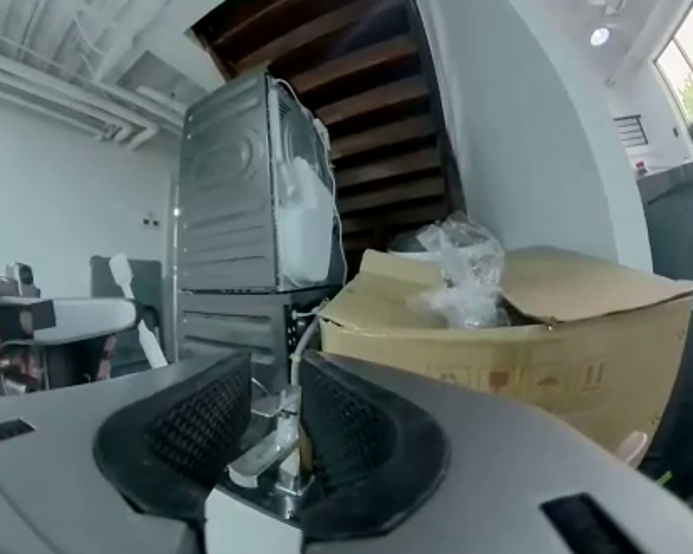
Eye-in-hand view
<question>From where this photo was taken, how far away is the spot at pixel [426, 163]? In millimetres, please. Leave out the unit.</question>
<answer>1819</answer>
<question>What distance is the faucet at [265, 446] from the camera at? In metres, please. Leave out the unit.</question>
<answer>0.325</answer>
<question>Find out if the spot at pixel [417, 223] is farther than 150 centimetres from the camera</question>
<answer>yes</answer>
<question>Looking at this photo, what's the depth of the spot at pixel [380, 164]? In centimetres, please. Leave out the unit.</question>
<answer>192.0</answer>
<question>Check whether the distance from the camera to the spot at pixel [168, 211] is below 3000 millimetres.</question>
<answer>yes</answer>
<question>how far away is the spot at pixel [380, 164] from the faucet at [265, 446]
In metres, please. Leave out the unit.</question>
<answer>1.994</answer>
